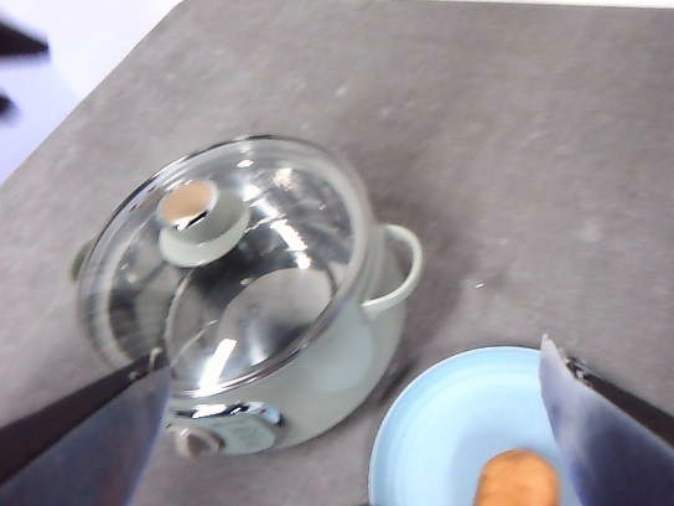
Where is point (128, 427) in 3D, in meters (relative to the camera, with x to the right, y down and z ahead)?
(-0.040, 0.033, 0.109)

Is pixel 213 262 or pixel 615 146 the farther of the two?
pixel 615 146

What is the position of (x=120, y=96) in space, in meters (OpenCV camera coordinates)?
(-0.300, -0.218, 0.795)

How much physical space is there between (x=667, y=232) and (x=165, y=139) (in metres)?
0.57

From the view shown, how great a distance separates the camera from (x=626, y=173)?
0.50 m

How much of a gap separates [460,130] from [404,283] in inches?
11.13

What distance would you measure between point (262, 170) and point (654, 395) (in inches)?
12.85

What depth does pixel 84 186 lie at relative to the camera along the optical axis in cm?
70.8

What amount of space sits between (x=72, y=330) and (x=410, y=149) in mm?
392

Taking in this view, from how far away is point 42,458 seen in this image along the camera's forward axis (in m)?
0.09

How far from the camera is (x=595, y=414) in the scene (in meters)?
0.11

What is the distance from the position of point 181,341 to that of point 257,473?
11.8 cm

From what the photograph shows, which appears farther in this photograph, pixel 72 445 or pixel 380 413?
pixel 380 413

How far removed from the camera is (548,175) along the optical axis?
0.52 metres

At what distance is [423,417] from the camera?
0.42 m

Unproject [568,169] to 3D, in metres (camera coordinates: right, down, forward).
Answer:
(0.215, -0.078, 0.515)

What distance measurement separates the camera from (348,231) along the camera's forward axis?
0.38m

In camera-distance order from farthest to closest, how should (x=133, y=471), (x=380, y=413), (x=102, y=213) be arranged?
(x=102, y=213), (x=380, y=413), (x=133, y=471)

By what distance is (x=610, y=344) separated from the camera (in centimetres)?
40.9

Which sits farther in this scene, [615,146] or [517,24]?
[517,24]

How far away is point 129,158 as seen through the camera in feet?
2.35

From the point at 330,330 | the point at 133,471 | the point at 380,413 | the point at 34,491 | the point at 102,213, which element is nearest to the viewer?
the point at 34,491

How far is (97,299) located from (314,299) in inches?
6.40
